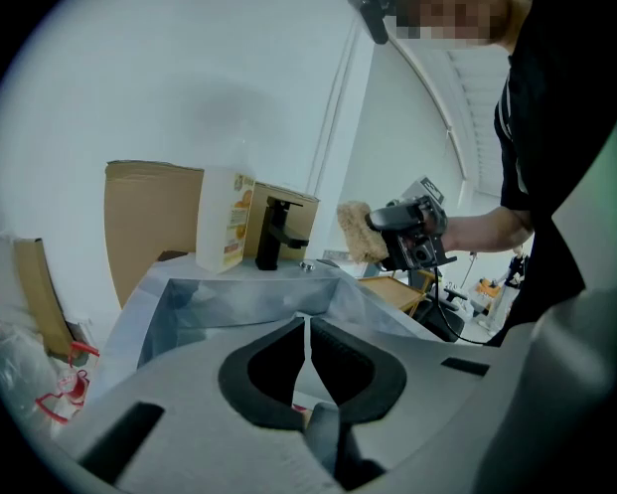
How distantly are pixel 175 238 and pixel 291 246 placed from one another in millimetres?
304

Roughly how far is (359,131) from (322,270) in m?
0.739

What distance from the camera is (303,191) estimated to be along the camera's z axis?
46.0 cm

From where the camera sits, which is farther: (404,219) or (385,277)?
(385,277)

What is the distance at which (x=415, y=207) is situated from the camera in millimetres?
184

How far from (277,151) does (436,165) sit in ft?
5.795

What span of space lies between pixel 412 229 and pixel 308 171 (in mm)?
365

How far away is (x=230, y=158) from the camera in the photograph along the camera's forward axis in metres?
0.327

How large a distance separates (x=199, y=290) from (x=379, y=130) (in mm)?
1090

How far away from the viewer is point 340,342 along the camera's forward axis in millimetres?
71

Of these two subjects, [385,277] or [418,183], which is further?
[385,277]

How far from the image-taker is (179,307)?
228 millimetres

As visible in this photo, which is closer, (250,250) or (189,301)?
(189,301)

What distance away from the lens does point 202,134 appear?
27.3 cm

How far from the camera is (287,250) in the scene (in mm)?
448

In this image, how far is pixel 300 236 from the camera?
262 mm

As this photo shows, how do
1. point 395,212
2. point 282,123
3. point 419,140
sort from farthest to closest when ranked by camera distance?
point 419,140
point 282,123
point 395,212

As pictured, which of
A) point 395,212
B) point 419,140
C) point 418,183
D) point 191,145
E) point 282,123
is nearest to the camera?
point 395,212

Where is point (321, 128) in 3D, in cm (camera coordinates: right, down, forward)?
(4.4, -38.4, 41.2)

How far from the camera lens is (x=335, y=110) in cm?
40.2

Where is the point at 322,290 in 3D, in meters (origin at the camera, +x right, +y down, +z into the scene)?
(0.038, 0.119, 0.397)

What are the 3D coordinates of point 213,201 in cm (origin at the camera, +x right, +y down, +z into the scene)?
(-16.6, -8.0, 22.9)

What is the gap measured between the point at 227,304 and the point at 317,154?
48.5cm
